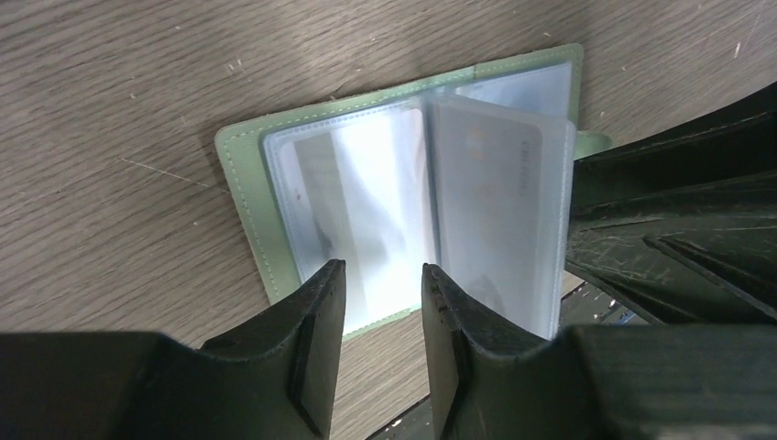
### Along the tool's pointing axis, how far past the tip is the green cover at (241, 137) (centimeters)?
about 2.2 cm

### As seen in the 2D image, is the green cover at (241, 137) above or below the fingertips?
above

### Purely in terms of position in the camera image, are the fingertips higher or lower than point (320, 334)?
higher

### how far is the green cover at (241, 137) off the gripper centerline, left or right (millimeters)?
46 mm left

